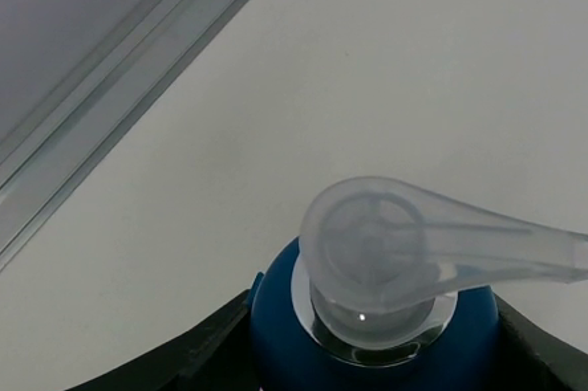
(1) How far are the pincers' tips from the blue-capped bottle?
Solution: 5.8 cm
